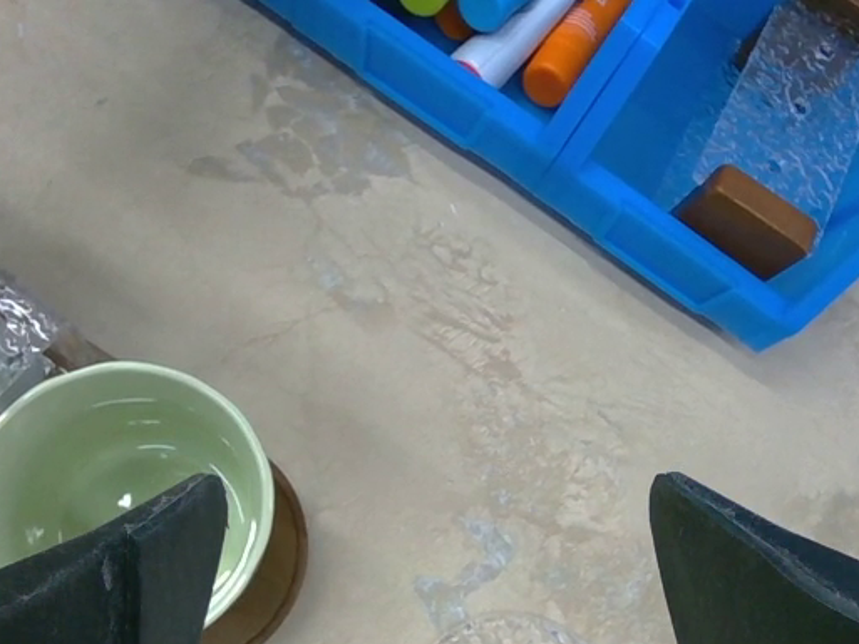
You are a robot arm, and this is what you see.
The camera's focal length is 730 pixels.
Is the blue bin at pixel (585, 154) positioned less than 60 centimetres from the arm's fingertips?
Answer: Yes
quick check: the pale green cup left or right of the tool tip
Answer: Left
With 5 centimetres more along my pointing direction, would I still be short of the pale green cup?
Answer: Yes
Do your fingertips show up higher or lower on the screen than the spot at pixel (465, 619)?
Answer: Higher
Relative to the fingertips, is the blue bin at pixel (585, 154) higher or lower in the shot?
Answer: Higher
